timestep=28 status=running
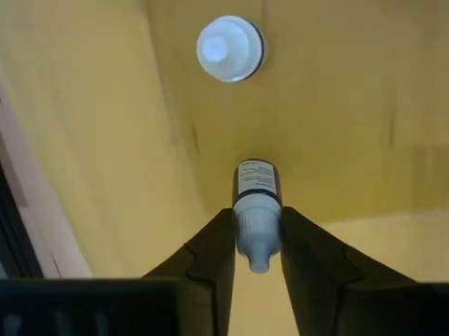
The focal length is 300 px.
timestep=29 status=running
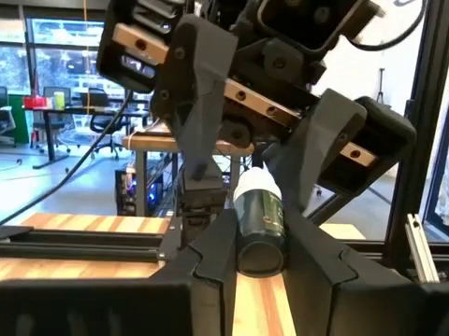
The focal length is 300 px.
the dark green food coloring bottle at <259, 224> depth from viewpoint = 8.8 centimeters
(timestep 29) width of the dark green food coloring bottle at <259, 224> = 1.4 centimeters
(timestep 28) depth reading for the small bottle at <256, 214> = 9.8 centimeters
